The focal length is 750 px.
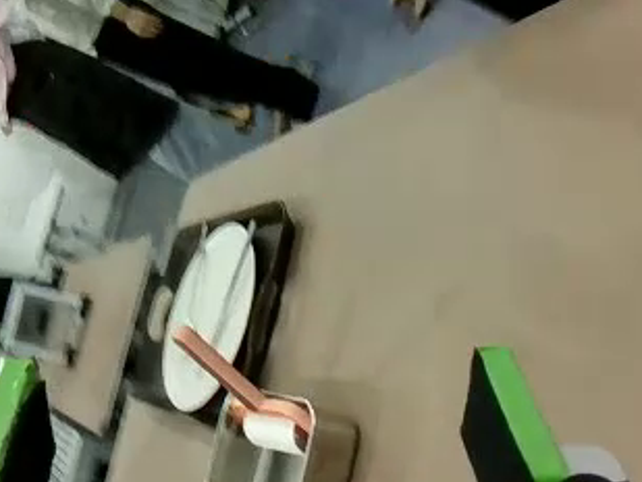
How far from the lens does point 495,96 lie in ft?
2.101

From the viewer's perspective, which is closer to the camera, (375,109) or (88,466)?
(375,109)

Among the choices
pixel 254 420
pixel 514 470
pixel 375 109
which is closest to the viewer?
pixel 514 470

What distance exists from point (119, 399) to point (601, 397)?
5.378 feet

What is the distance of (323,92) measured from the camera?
2968mm

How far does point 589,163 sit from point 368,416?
289 mm

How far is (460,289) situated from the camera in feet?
1.986

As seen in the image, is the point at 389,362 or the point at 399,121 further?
the point at 399,121

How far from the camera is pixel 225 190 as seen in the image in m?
1.133

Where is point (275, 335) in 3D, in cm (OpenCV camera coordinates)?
(-5.1, 10.7, 84.3)

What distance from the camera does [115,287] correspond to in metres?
2.187

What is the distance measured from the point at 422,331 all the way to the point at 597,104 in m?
0.234

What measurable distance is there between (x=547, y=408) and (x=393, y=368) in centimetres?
18.2

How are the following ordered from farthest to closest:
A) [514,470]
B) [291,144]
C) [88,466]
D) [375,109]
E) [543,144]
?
1. [88,466]
2. [291,144]
3. [375,109]
4. [543,144]
5. [514,470]

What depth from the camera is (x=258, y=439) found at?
717mm

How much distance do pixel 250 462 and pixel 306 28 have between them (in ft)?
9.299

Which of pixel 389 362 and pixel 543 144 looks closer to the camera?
pixel 543 144

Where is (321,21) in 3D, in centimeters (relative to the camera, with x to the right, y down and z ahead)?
(0.6, -95.9, 320.9)

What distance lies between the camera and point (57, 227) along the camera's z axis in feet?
12.298

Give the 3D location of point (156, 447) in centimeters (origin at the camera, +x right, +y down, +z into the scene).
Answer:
(-23.0, 29.8, 103.1)

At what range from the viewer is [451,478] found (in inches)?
21.18

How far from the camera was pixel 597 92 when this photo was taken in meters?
0.533

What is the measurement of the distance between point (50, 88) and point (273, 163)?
1382 millimetres
